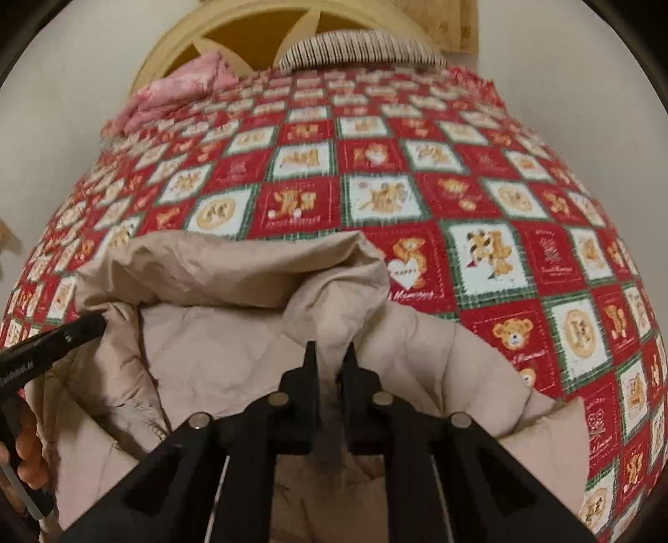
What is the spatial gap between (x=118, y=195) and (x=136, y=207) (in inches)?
5.43

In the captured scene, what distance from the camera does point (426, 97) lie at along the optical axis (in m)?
0.470

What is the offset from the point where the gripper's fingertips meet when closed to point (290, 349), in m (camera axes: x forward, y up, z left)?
(0.018, -0.004, 0.023)

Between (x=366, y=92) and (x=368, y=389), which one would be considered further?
(x=366, y=92)

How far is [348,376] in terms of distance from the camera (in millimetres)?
92

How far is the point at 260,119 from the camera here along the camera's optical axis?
17.43 inches

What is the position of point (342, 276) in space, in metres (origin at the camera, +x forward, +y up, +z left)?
(0.135, 0.002, -0.008)

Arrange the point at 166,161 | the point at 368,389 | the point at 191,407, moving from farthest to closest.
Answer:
1. the point at 166,161
2. the point at 191,407
3. the point at 368,389

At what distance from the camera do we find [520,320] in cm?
17.0

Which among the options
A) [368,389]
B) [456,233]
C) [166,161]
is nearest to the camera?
[368,389]

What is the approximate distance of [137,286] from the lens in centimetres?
17.5

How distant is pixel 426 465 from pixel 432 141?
41.3 cm

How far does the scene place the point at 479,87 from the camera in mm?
735

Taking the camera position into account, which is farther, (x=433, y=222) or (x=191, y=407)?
(x=433, y=222)

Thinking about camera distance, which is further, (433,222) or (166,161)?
(166,161)

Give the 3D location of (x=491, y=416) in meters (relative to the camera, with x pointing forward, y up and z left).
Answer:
(0.113, -0.081, -0.098)

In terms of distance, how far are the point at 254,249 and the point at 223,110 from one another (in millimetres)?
638

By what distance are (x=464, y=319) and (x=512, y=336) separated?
4.7cm

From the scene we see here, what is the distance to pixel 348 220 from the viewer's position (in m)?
0.246

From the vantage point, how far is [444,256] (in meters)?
0.213

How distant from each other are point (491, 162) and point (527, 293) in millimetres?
236

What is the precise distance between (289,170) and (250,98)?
489mm

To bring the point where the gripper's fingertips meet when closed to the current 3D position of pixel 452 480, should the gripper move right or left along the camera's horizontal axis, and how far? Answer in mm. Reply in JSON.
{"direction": "right", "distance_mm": 34}

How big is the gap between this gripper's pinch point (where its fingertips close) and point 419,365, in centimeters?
5.6

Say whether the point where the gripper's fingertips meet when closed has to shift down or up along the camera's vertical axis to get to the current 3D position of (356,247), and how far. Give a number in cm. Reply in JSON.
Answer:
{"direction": "up", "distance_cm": 5.5}

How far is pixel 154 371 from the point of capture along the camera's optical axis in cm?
16.0

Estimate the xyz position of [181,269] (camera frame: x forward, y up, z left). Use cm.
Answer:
(15.9, 0.8, 10.3)
